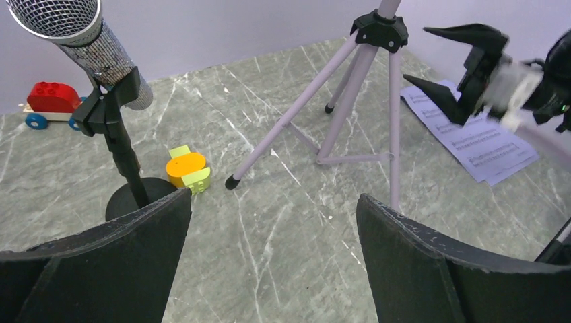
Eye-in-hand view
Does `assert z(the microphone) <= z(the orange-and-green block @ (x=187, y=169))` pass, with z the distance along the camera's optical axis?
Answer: yes
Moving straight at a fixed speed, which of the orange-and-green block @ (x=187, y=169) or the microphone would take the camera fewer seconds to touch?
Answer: the microphone
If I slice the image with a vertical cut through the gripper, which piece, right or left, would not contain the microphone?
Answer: right
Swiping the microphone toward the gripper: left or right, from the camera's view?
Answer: right
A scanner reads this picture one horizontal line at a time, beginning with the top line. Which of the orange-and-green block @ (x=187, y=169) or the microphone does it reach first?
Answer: the microphone
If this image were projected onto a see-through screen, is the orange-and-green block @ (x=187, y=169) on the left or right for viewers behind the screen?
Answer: right
